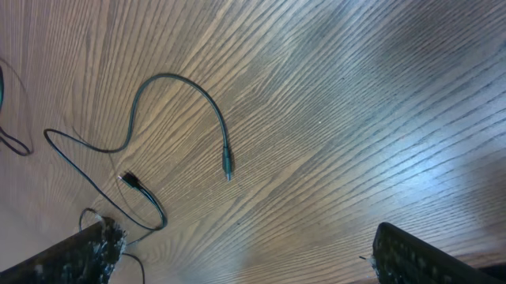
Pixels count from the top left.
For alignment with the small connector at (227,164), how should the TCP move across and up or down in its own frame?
Go 3.1 cm to the left and 9.2 cm down.
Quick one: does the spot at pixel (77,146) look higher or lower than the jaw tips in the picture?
The spot at pixel (77,146) is higher in the picture.
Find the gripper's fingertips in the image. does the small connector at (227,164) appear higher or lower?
The small connector at (227,164) is higher in the image.
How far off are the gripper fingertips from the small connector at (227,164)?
23.5 cm, roughly.
